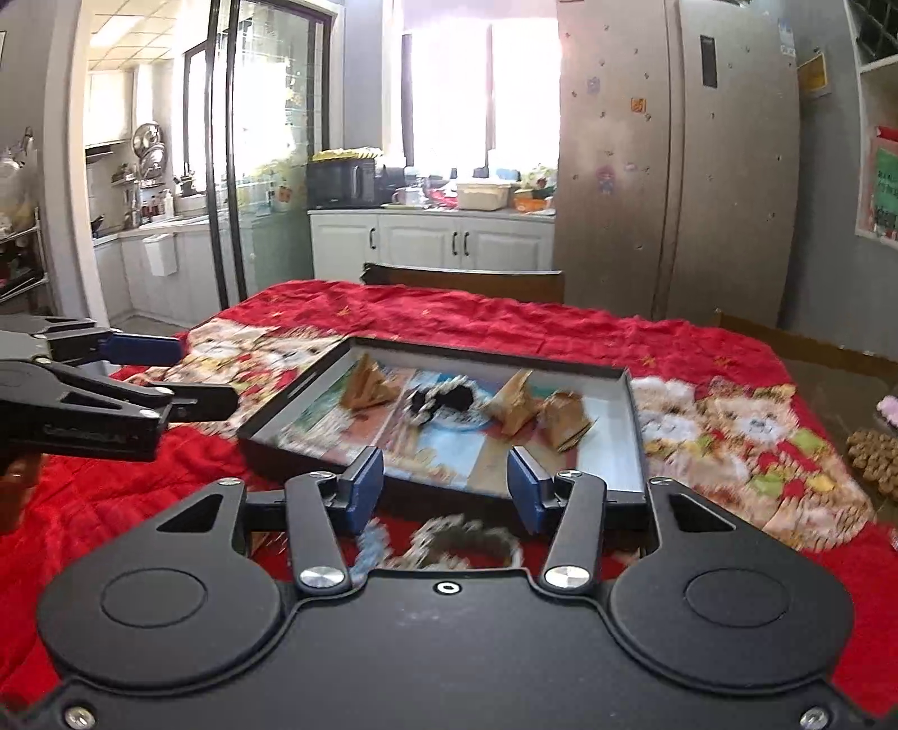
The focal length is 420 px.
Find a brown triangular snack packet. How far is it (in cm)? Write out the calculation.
Position in the image: (366, 388)
Edges: (344, 407), (382, 373)
Size in pixels = sqrt((382 - 344)^2 + (407 - 373)^2) = 51 px
Physical size: about 5.0 cm
Distance from the camera = focal length * physical size / size in pixels = 420 * 5.0 / 51 = 41.2 cm
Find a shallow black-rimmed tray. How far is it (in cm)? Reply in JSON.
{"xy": [466, 455], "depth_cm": 34.7}
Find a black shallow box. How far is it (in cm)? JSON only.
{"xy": [409, 500], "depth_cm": 27.5}
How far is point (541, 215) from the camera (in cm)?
181.0
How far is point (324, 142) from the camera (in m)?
2.296
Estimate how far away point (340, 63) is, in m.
2.103
